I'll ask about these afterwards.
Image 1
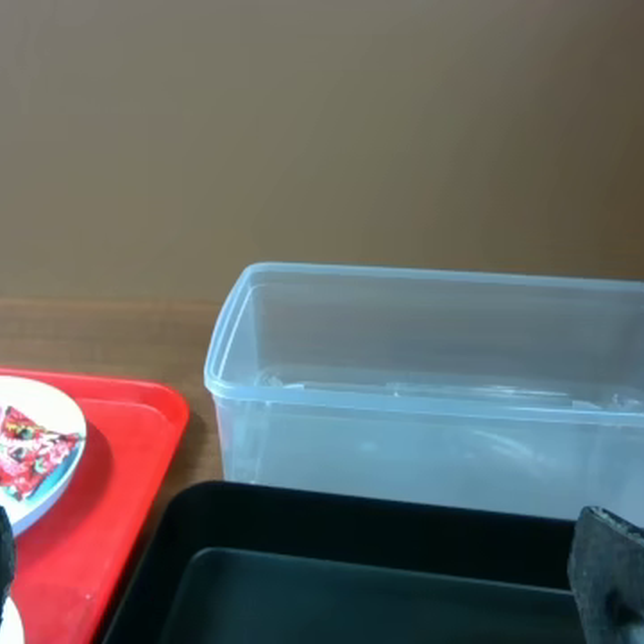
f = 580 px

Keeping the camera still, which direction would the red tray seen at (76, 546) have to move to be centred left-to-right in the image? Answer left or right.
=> right
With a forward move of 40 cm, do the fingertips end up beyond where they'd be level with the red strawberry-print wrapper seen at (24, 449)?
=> yes
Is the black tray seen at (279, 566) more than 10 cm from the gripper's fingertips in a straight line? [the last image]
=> yes
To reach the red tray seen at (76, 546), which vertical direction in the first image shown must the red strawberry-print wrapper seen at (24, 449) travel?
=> down
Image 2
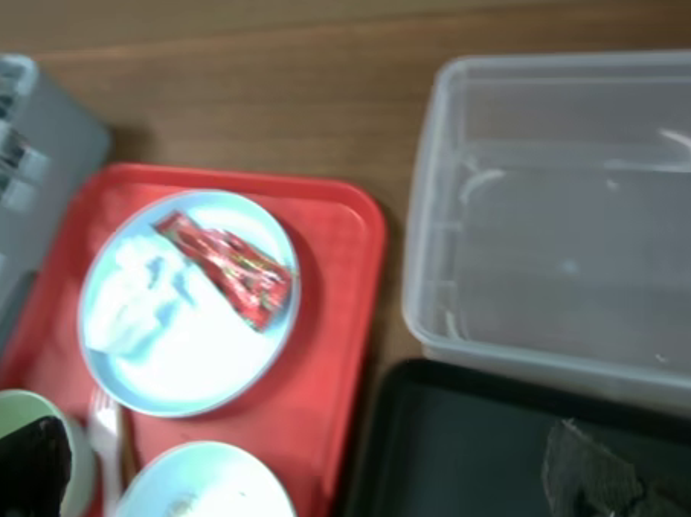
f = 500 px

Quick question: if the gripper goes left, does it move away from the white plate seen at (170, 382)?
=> no
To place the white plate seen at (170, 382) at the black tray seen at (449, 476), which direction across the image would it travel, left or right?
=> right
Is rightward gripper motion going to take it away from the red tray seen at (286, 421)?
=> yes
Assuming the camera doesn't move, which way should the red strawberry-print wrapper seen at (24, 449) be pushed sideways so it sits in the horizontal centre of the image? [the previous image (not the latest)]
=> right
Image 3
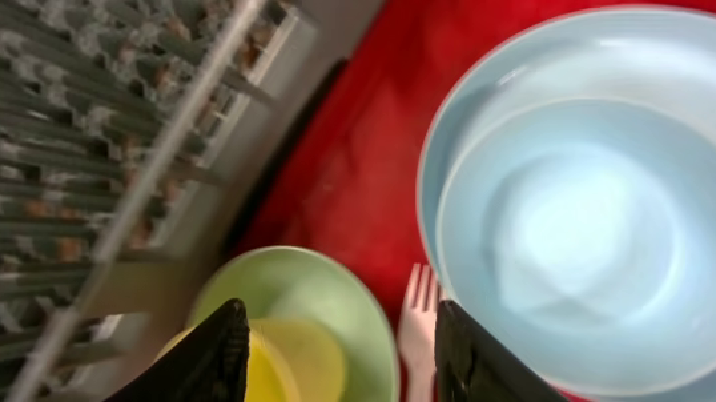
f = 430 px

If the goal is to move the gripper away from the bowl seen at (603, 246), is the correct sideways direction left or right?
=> left
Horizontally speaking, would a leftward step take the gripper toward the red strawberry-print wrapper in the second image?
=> yes
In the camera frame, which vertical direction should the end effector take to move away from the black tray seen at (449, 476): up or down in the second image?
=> up
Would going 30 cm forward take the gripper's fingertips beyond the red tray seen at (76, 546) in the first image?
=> yes
